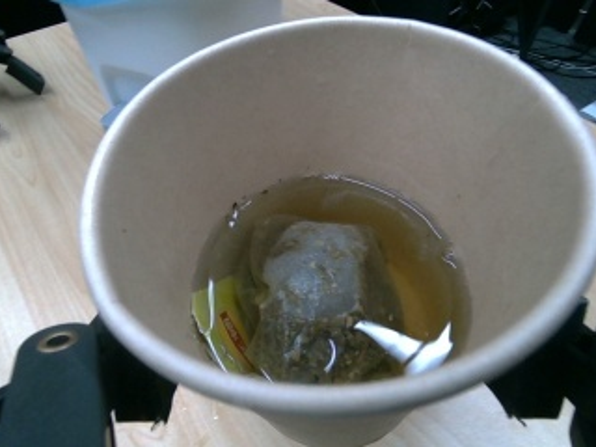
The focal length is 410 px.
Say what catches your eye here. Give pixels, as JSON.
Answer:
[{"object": "sodden teabag", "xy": [319, 297]}]

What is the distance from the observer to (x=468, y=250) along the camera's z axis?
0.329 ft

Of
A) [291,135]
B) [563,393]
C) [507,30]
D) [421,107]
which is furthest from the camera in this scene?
[507,30]

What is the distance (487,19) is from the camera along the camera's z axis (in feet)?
6.206

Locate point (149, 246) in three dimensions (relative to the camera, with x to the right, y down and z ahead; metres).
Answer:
(-0.031, 0.005, 0.085)

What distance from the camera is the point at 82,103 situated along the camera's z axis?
43.9cm

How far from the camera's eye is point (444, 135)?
97 millimetres

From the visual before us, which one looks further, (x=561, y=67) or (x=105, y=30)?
(x=561, y=67)

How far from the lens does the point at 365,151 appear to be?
122mm

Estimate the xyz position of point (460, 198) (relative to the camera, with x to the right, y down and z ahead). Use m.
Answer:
(0.040, -0.006, 0.101)

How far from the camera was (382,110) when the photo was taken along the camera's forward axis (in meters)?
0.106

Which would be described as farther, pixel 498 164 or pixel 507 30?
pixel 507 30

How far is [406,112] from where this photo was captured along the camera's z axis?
4.01 inches

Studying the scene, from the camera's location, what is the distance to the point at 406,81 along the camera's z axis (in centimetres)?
9.6

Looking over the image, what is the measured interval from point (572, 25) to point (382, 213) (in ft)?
7.765

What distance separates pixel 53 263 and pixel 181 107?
276 mm

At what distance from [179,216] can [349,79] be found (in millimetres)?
54

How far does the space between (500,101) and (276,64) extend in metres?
0.050
